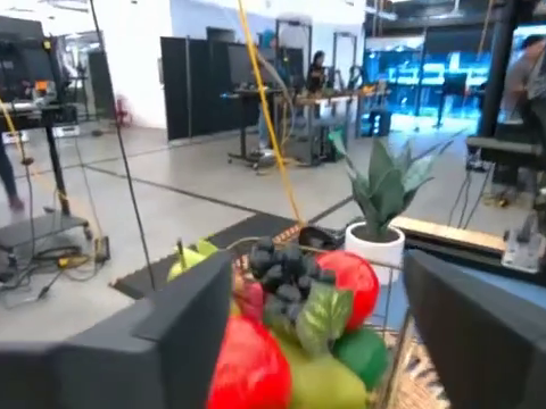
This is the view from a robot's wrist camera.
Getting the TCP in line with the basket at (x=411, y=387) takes 12.5 cm right and 26.0 cm down.
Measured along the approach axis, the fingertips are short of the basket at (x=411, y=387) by 20.7 cm.
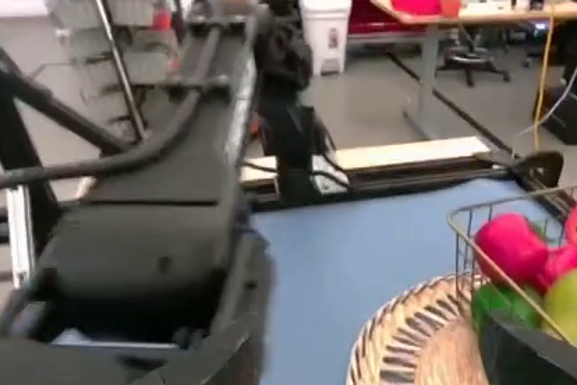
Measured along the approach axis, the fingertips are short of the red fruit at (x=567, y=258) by 29.9 cm.
